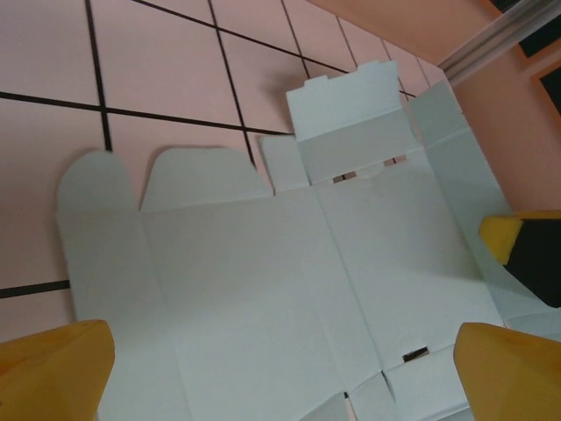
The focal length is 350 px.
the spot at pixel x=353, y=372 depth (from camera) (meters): 0.24
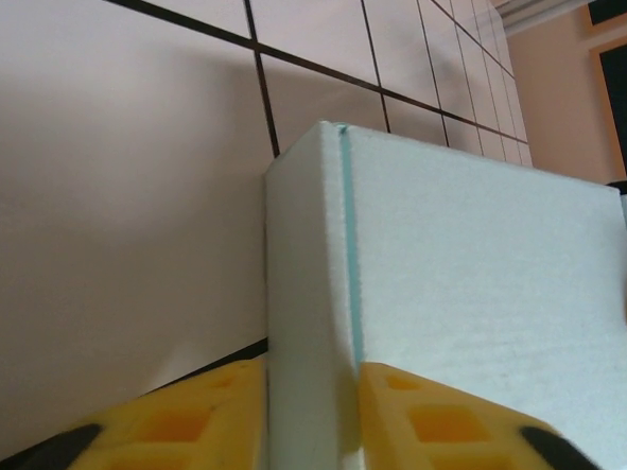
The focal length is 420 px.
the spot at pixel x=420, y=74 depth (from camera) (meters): 0.29
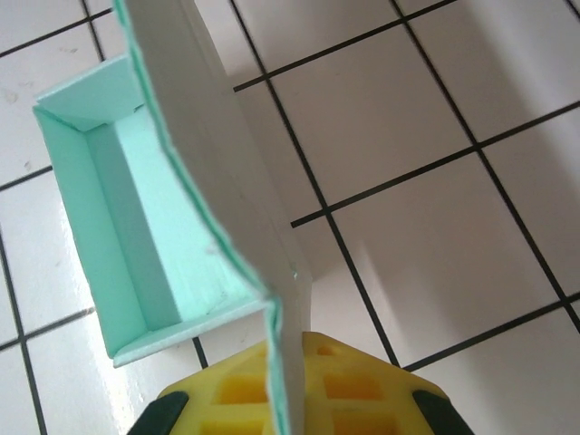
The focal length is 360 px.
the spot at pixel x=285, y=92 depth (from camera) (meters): 0.23
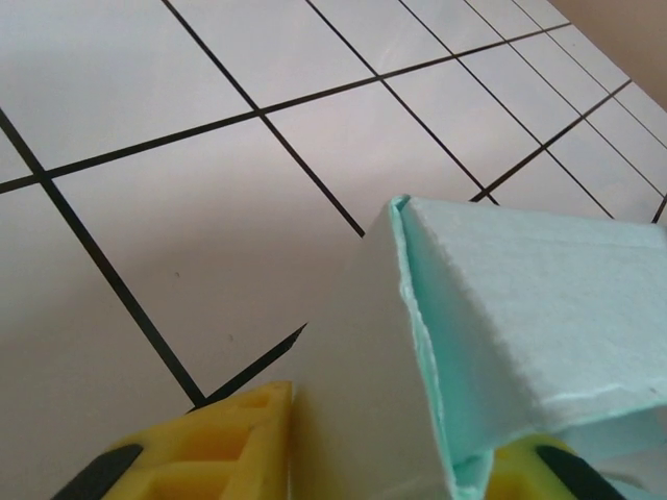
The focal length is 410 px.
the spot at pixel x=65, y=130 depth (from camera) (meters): 0.16
